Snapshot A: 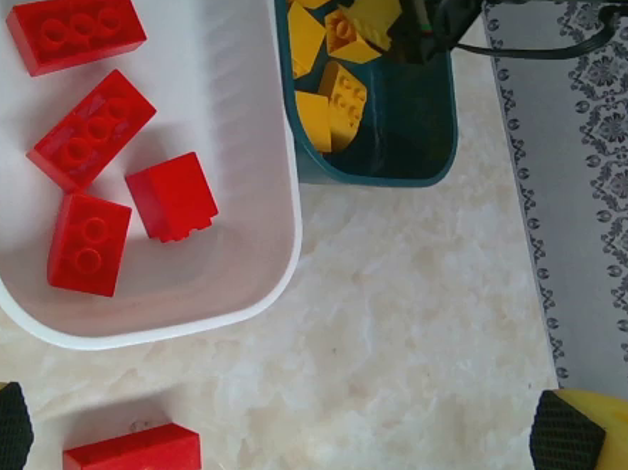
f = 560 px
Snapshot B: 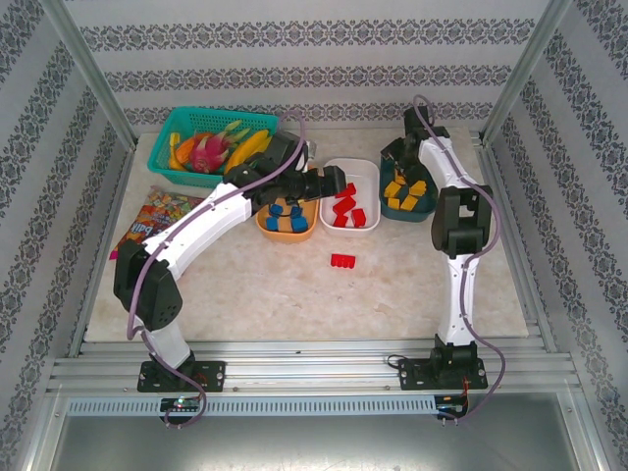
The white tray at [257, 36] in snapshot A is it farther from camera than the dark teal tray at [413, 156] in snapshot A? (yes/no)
No.
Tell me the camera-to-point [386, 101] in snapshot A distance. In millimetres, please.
The range from the camera to point [386, 101] in snapshot A is 452 mm.
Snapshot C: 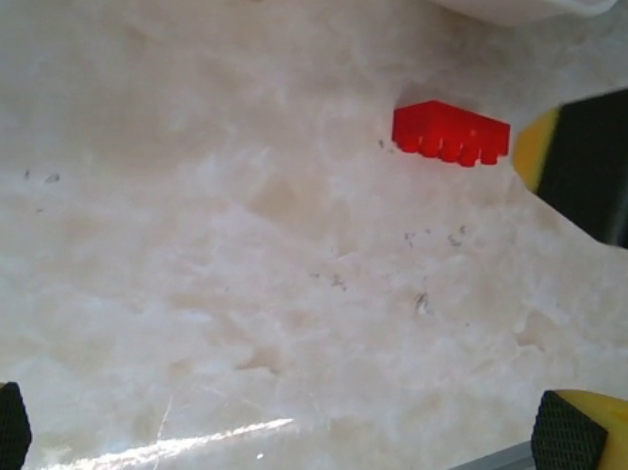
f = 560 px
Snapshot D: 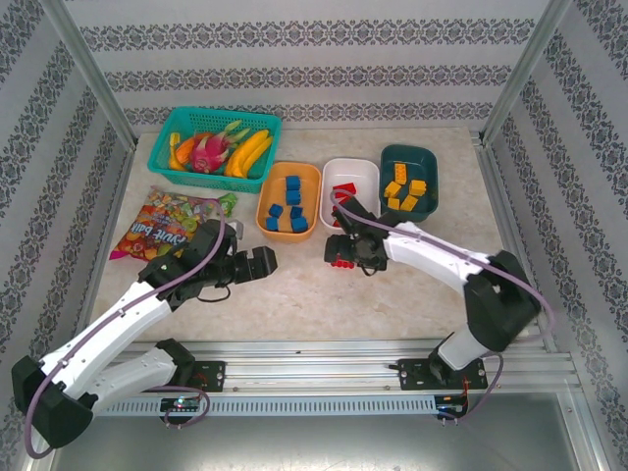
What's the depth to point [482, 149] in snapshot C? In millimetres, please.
The range from the camera to point [482, 149] in snapshot C is 322 mm.
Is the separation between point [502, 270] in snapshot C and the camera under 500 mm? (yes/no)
Yes.
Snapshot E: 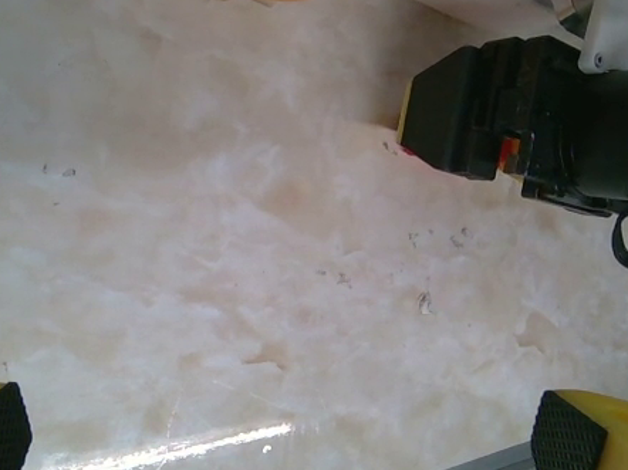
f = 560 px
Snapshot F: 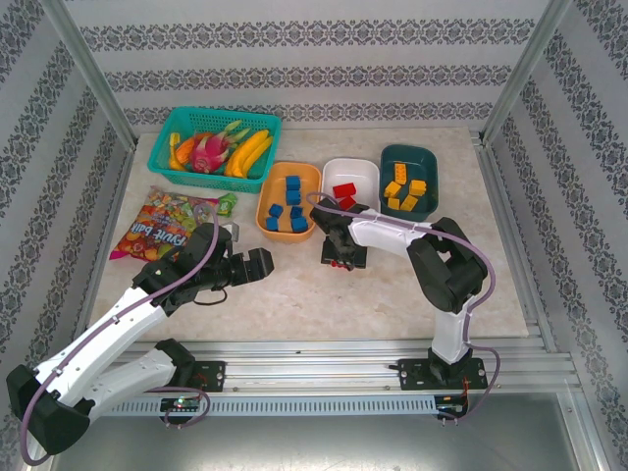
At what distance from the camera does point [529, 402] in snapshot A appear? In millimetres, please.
Along the camera's viewing axis, point [529, 402] in snapshot A is 566 mm out.
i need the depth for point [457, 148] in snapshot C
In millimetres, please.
Relative to the camera, point [457, 148] in snapshot C sits at a depth of 312 mm.
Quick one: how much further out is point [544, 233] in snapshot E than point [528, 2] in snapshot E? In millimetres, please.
Point [544, 233] in snapshot E sits deeper in the scene than point [528, 2] in snapshot E, by 109 mm.
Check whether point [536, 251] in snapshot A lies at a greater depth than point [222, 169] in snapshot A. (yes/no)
Yes.
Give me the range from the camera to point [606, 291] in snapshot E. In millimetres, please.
Looking through the camera, point [606, 291] in snapshot E is about 454 mm away.
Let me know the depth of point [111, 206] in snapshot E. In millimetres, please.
Point [111, 206] in snapshot E has a depth from the camera of 238 mm.
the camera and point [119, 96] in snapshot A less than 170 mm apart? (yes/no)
No.
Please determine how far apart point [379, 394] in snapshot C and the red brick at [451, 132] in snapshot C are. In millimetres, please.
The distance separating point [379, 394] in snapshot C and the red brick at [451, 132] in snapshot C is roughly 150 mm.
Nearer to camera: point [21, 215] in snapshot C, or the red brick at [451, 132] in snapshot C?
Point [21, 215] in snapshot C and the red brick at [451, 132] in snapshot C differ in depth, and the closer of them is point [21, 215] in snapshot C.
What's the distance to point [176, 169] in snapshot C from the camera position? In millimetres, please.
The camera sees point [176, 169] in snapshot C at a depth of 251 mm.
